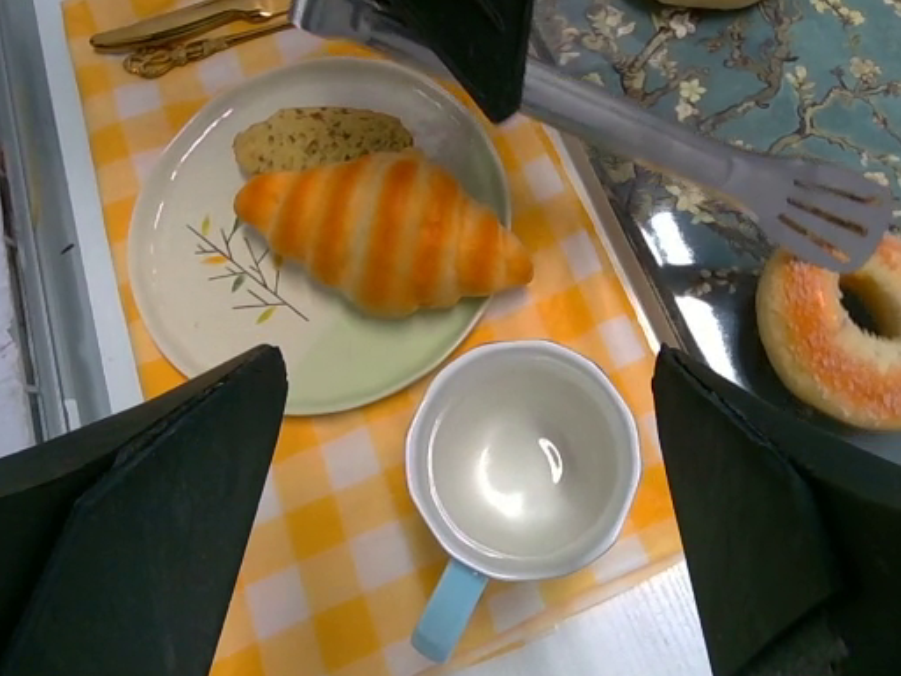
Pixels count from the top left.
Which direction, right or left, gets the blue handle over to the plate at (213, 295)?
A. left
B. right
A. left
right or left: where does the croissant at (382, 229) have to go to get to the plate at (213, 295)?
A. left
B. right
A. left
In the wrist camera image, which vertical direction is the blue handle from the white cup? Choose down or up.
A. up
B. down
B. down
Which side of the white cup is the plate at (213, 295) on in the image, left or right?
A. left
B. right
A. left
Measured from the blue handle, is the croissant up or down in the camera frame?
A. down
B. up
B. up
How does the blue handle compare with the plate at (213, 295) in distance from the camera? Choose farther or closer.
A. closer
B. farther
A. closer
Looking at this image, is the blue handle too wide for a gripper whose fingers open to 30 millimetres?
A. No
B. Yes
A. No
